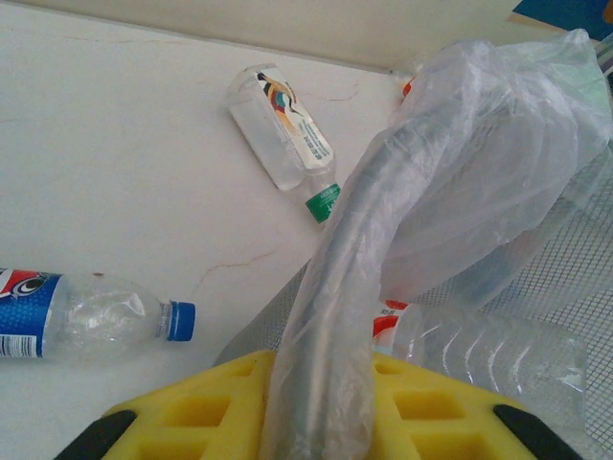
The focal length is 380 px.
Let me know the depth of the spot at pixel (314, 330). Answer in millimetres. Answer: 71 mm.
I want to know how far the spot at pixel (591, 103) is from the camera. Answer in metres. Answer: 0.15 m.
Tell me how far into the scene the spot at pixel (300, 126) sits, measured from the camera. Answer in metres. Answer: 0.39 m.
